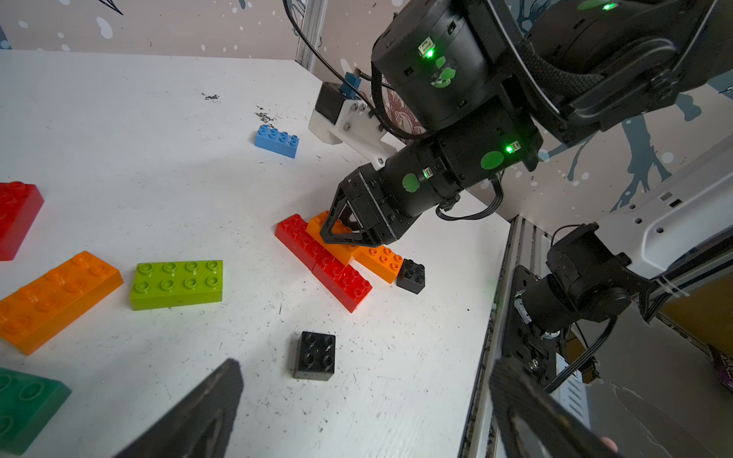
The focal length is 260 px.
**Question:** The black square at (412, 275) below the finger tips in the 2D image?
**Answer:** no

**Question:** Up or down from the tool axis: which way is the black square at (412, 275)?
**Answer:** down

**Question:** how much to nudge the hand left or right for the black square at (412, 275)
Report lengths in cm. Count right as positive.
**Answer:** +6.0

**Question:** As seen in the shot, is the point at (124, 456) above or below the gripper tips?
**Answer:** below

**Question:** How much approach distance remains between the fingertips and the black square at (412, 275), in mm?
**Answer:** 203

